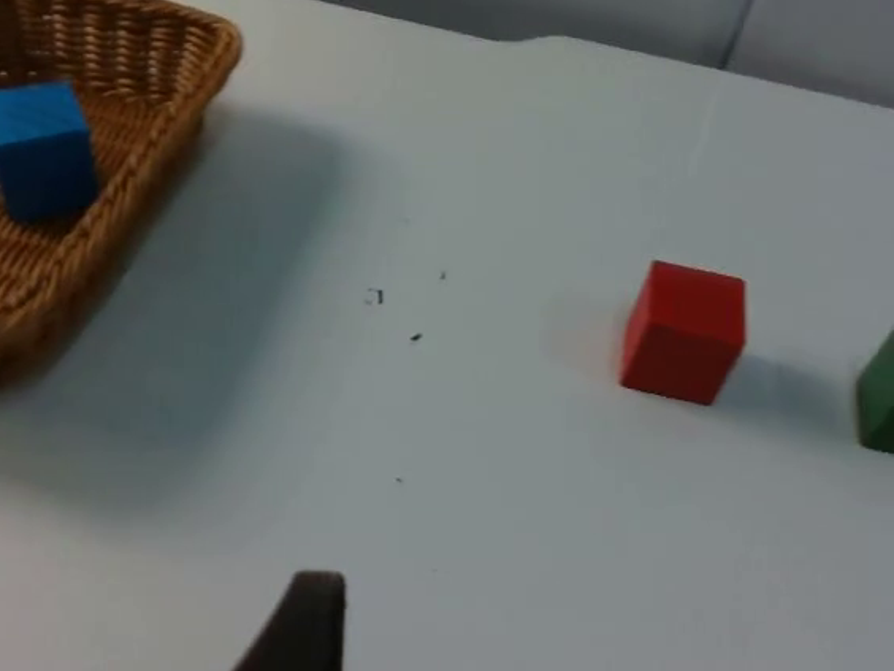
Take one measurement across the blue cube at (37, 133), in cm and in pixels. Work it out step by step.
Real size ≈ 7.0 cm
Opposite edges: (25, 88), (60, 216)
Size in the image = √((60 - 25)² + (216 - 88)²) = 133 px
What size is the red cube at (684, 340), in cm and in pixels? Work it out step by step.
Real size ≈ 6.7 cm
Opposite edges: (672, 398), (699, 270)
Size in the image = √((699 - 672)² + (398 - 270)²) = 131 px
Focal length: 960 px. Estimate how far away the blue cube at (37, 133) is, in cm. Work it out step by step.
Depth = focal length × real size / size in the image = 960 × 7.0 / 133 = 50.5 cm
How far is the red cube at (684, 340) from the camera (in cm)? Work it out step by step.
Depth = focal length × real size / size in the image = 960 × 6.7 / 131 = 49.1 cm
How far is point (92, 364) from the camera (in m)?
0.495
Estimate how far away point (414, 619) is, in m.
0.417
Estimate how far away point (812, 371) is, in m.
0.537
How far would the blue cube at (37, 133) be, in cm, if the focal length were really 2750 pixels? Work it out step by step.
Depth = focal length × real size / size in the image = 2750 × 7.0 / 133 = 144.7 cm
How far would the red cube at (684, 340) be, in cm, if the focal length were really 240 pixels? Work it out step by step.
Depth = focal length × real size / size in the image = 240 × 6.7 / 131 = 12.3 cm
